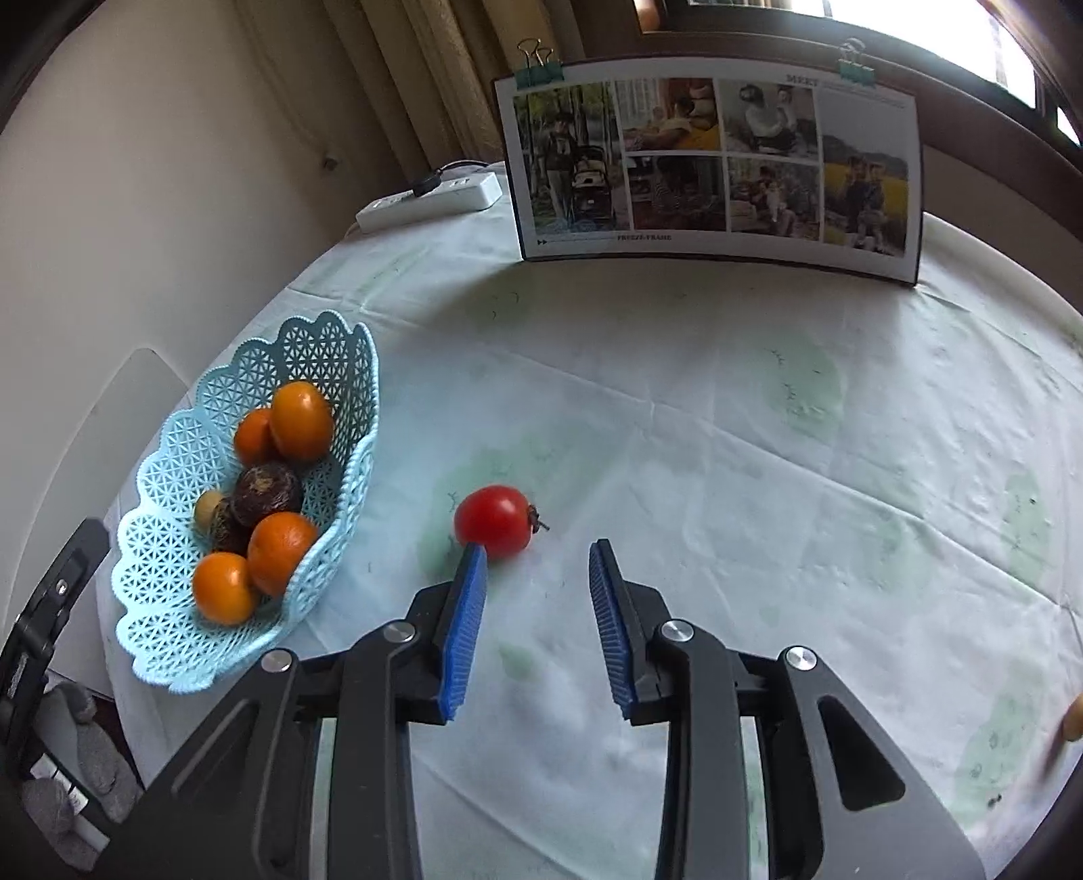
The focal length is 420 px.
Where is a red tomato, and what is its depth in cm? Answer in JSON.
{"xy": [494, 518], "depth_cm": 14.4}
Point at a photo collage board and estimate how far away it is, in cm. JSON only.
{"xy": [690, 157], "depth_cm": 20.1}
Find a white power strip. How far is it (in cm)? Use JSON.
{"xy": [460, 193], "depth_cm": 36.9}
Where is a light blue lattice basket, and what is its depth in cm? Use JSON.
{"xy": [332, 353], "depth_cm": 21.1}
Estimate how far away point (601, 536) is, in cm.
15.3
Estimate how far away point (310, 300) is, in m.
0.36
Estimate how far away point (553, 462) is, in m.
0.18
